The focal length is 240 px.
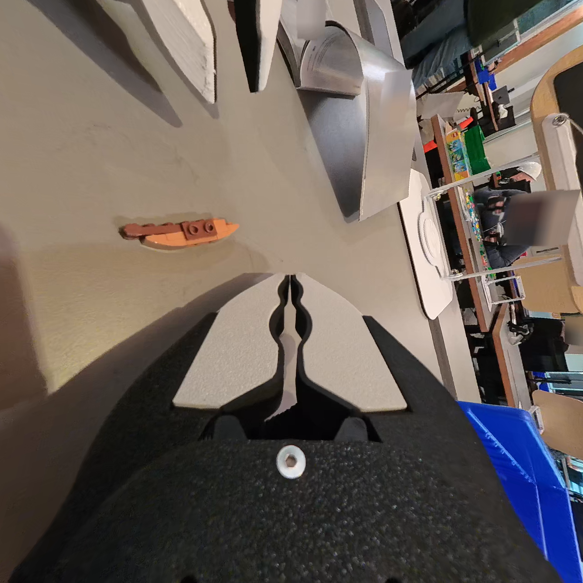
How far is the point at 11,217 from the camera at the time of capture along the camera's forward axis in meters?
0.081

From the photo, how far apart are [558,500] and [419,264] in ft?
0.973

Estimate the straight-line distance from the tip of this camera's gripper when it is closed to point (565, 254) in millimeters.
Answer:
389

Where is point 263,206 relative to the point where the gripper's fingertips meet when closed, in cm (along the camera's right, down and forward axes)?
(-1.8, -4.7, 1.6)

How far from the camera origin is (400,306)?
286 mm

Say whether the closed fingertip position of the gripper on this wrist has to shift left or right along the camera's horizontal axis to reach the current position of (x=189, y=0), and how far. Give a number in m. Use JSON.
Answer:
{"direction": "left", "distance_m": 0.033}

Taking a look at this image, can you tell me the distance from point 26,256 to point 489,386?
1.909 meters

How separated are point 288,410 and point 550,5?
724.2 cm

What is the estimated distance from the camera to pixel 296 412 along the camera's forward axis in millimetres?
151

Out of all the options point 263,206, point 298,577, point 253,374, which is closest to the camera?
point 298,577

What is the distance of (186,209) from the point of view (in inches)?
4.86

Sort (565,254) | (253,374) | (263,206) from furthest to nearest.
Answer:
(565,254)
(263,206)
(253,374)

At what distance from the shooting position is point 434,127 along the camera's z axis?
132.4 cm

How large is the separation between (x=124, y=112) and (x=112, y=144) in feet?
0.059

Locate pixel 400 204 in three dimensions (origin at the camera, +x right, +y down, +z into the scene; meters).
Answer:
(0.145, -0.116, 0.326)

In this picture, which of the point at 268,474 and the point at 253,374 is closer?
the point at 268,474

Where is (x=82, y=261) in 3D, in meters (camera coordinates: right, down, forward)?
(-0.079, -0.011, 0.092)

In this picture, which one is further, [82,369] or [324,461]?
[82,369]

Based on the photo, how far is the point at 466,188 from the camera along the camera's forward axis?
5.109 feet

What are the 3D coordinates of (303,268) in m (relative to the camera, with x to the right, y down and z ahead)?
(0.009, -0.017, 0.178)

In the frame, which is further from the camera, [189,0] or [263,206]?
[263,206]

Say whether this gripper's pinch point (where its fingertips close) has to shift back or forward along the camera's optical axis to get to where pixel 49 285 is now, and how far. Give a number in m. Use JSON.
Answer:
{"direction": "back", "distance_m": 0.060}

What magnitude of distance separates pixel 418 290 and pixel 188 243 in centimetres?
31.3

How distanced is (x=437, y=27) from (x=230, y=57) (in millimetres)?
2560

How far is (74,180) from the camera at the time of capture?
9.4cm

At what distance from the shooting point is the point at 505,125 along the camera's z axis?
4.440 m

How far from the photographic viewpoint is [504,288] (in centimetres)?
166.8
